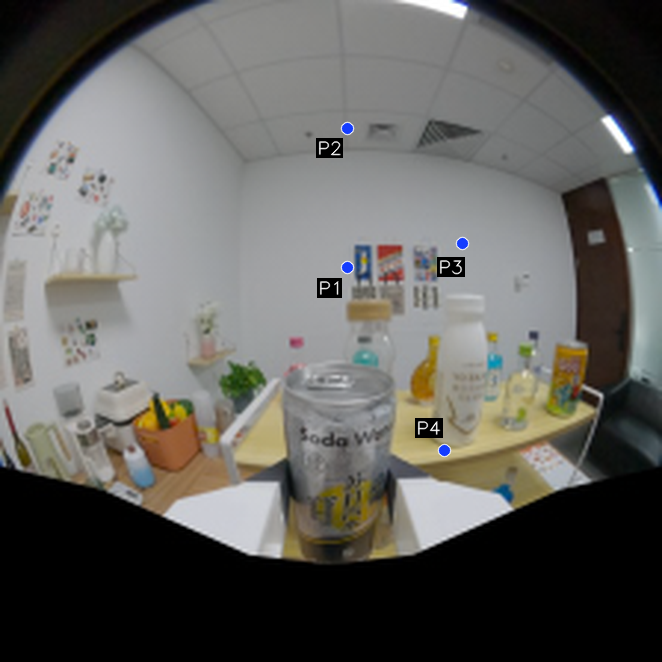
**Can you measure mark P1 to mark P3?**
1.02 m

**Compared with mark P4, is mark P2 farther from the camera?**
yep

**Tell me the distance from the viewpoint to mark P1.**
1.99 m

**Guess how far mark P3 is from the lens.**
1.90 m

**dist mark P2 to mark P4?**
2.13 m

